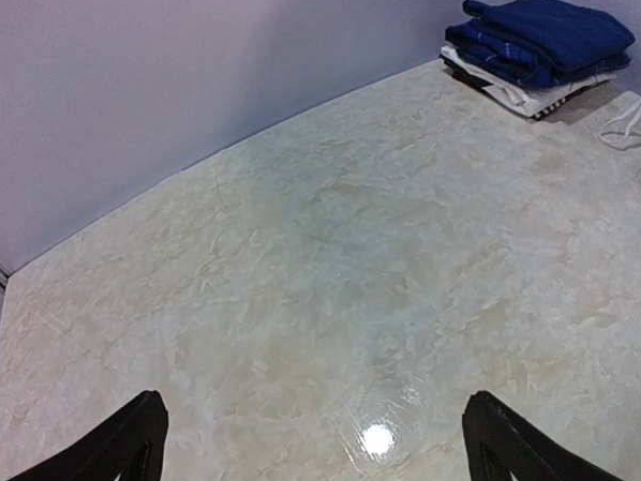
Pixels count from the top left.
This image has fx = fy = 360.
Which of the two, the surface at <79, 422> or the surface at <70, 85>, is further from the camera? surface at <70, 85>
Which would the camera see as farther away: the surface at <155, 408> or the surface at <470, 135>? surface at <470, 135>
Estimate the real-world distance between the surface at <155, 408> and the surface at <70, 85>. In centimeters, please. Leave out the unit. 50.1
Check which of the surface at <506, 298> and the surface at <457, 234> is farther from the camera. surface at <457, 234>
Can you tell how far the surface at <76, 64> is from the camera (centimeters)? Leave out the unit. 38.0
